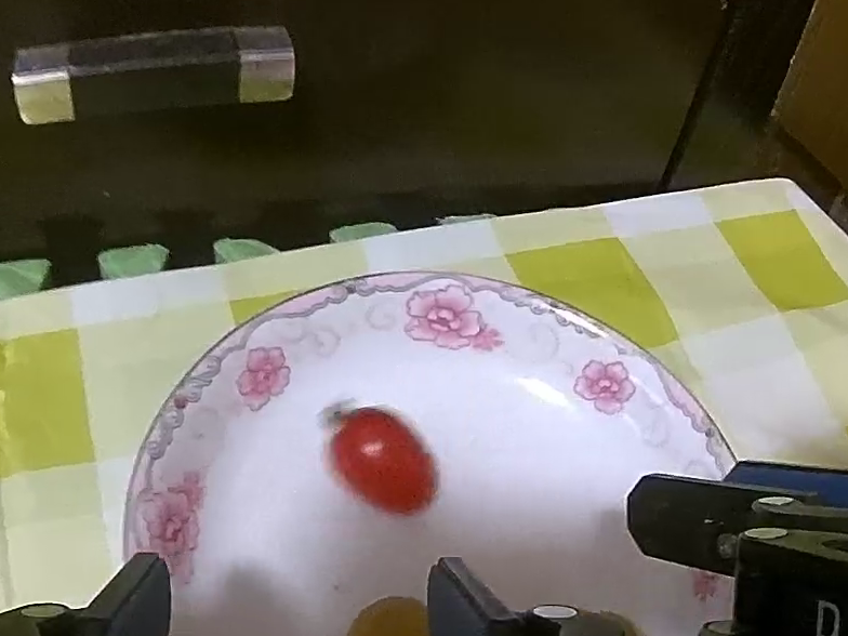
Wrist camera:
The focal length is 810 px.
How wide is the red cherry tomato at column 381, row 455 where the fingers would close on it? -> 2.6 cm.
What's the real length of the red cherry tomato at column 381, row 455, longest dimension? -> 3.9 cm.
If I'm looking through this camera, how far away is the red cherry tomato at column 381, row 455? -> 24.0 cm.
